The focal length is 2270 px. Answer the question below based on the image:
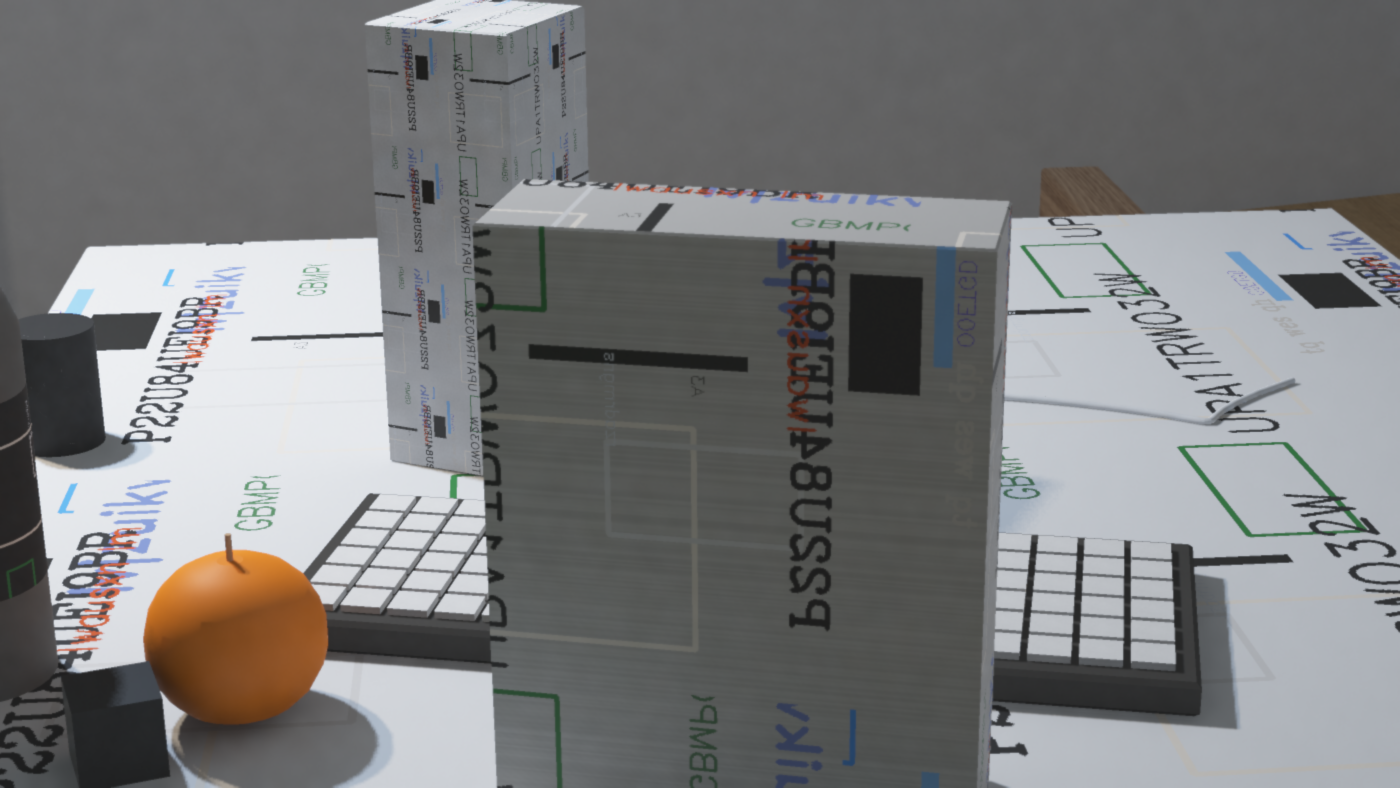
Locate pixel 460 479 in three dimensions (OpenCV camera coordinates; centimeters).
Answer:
(-11.1, 4.0, 105.4)

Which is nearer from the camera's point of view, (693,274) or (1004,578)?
(693,274)

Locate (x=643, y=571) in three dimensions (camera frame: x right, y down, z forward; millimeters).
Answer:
(-18, 57, 727)

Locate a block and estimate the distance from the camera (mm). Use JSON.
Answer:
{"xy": [115, 726], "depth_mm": 782}

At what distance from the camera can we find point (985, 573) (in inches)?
27.72

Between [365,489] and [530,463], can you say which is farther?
[365,489]

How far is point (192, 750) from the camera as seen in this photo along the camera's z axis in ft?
2.669

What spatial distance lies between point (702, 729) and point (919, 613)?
85 millimetres

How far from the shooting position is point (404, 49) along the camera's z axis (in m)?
1.001

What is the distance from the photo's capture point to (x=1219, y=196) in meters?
4.850

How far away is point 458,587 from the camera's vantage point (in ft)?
2.959

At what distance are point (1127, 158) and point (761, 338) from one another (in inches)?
164.32

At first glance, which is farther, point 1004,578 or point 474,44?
point 474,44

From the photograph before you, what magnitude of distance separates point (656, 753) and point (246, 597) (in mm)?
163

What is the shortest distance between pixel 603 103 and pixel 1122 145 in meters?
1.137

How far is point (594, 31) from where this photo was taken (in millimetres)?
4276

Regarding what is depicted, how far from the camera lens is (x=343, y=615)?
885 mm

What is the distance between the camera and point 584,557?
0.729m

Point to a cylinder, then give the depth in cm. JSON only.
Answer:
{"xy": [62, 383], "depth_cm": 107.4}
